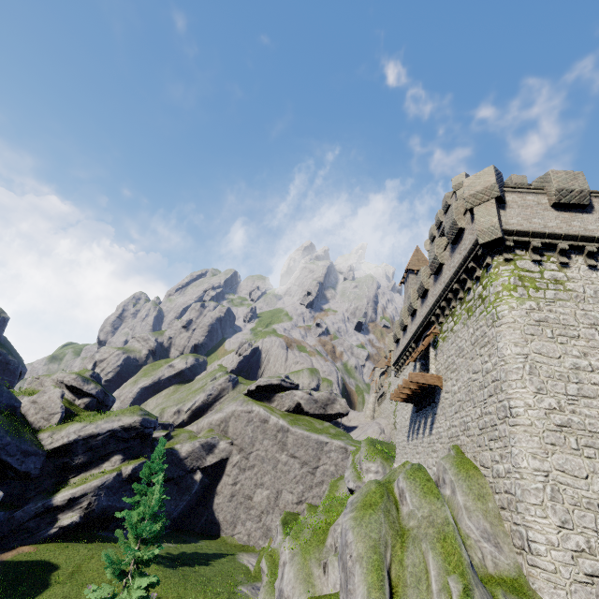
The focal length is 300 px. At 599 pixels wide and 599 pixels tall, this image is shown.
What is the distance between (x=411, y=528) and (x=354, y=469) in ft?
74.3

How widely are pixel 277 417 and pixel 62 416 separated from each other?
27472mm

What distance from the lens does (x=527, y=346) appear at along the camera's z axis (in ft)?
34.9

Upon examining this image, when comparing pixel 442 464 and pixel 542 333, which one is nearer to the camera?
pixel 542 333

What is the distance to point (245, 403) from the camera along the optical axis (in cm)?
5081

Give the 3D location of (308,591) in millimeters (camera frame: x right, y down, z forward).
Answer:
(498, 16388, 16781)

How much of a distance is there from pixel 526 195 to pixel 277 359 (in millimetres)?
70889

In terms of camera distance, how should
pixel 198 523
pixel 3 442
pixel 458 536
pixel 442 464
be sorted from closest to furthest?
pixel 458 536
pixel 442 464
pixel 3 442
pixel 198 523

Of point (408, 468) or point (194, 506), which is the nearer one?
point (408, 468)

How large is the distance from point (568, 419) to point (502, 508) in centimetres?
361

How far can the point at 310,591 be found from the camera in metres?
16.8

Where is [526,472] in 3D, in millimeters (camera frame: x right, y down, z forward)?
(6885, 5239, 9086)

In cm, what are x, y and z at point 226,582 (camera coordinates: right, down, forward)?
(-675, 2635, 2788)

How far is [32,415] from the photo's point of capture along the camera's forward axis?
115 feet

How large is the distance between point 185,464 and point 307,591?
31840 millimetres

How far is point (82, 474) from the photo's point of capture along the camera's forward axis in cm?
3306

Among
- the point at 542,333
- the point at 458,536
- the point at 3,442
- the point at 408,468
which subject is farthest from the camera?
the point at 3,442

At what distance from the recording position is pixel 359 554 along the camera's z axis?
8352 millimetres

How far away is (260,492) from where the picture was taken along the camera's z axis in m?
42.3

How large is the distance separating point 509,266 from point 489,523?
30.6ft

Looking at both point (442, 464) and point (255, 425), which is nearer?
point (442, 464)

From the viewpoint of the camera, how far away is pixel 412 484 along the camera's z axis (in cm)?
1071

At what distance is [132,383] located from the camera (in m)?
69.6
